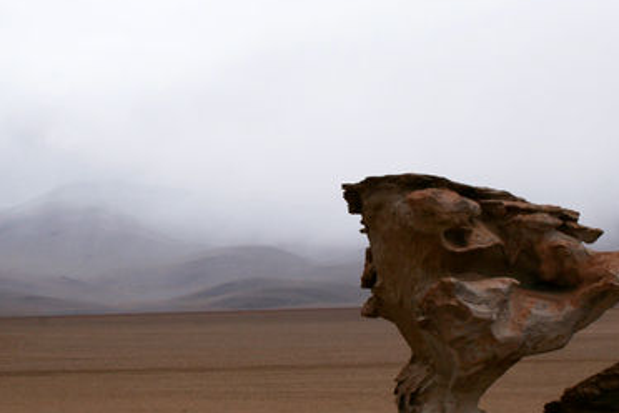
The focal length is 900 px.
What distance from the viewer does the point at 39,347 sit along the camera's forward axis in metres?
44.8

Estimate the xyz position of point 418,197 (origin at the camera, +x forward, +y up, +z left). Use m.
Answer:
(11.30, 0.11, -1.38)

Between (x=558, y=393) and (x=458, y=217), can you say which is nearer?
(x=458, y=217)

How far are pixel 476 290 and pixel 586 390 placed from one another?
3.70m

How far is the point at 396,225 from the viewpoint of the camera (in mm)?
11800

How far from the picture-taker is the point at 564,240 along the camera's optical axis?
1194cm

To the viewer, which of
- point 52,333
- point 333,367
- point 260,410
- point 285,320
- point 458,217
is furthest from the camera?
point 285,320

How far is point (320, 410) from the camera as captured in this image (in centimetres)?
2100

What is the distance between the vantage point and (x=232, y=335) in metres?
50.2

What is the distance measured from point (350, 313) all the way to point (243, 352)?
34425 mm

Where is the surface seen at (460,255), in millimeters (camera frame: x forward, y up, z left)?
(11772, -651, -1993)

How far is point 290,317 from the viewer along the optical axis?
69298mm

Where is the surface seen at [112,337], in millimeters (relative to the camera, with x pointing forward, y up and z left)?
(50855, -7366, 11070)

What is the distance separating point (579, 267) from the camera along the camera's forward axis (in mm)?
11884

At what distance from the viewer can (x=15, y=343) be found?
155 ft

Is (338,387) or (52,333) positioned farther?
(52,333)

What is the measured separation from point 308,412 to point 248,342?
955 inches

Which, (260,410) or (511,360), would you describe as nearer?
(511,360)

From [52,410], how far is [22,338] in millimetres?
30579

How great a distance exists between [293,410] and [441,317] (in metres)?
10.6

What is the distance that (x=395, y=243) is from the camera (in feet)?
39.4

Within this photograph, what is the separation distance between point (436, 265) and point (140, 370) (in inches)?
867

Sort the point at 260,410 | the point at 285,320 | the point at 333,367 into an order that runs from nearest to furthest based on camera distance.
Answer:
the point at 260,410 < the point at 333,367 < the point at 285,320
